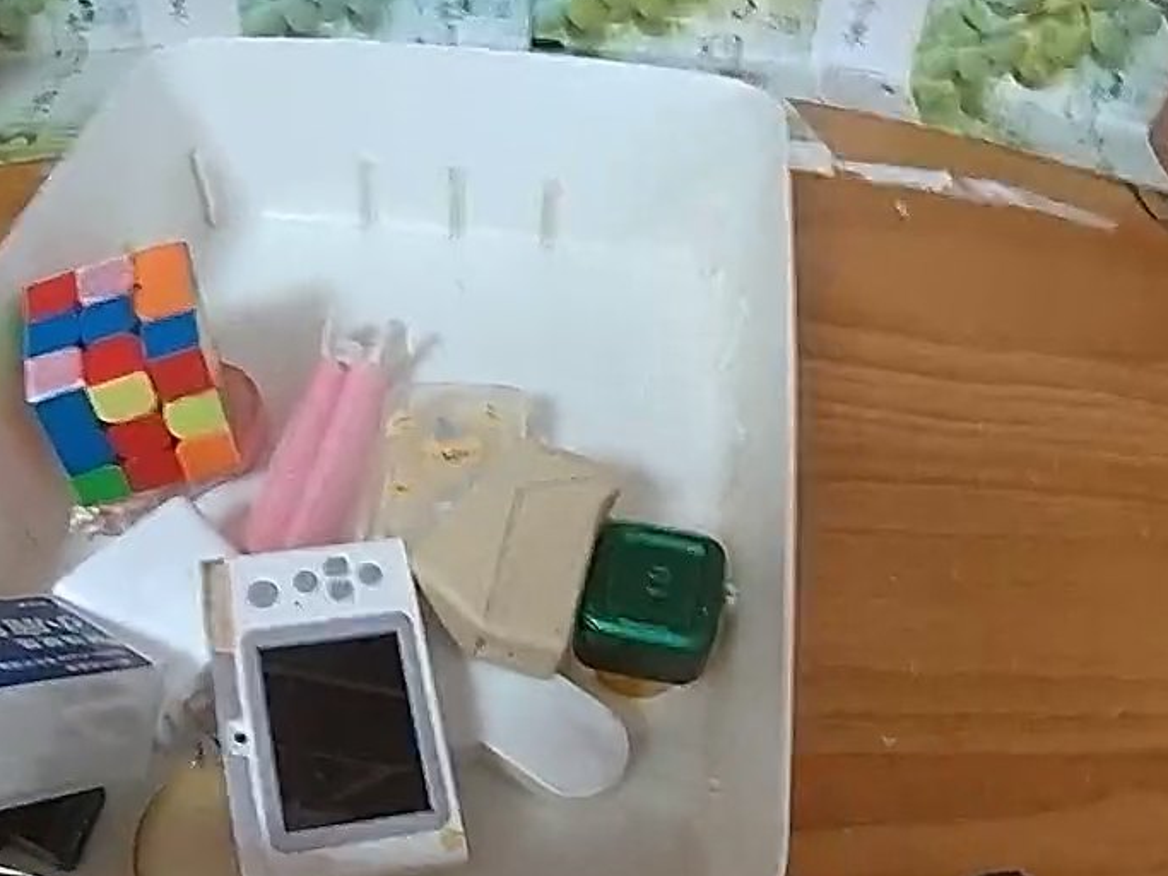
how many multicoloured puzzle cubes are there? just one
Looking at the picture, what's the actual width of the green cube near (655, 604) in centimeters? approx. 3.9 centimetres
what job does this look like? Looks like picking or placing mixed small items in a container.
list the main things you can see puzzle cube, pink handles, tan box, green case, white device with screen, white bin
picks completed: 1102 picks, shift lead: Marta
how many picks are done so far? 1102 picks are done so far.
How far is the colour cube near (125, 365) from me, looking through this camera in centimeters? approx. 28.6 centimetres
